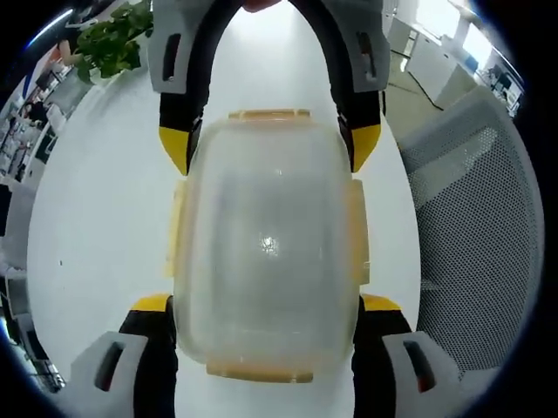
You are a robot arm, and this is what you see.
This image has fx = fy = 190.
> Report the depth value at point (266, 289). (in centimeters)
14.9 centimeters
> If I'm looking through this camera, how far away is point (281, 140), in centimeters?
17.2 centimeters
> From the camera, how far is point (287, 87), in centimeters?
23.2 centimeters
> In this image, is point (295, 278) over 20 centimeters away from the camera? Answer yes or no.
No
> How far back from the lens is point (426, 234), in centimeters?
17.6 centimeters
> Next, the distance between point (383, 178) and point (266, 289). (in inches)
6.7 inches
